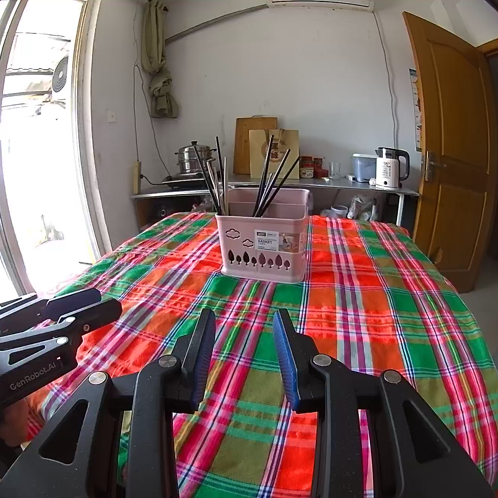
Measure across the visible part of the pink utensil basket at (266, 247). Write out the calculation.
Actual size ≈ 14.4 cm
Edge pixels: (218, 232), (306, 236)
Size in the image = sqrt((306 - 218)^2 + (236 - 232)^2) = 88 px
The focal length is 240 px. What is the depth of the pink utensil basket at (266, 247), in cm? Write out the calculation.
Depth = focal length * actual size / size in the image = 240 * 14.4 / 88 = 39.3 cm
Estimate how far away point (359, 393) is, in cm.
6.3
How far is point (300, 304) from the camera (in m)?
0.33
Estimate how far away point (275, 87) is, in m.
1.39
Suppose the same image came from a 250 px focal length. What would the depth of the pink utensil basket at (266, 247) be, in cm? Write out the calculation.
Depth = focal length * actual size / size in the image = 250 * 14.4 / 88 = 40.9 cm
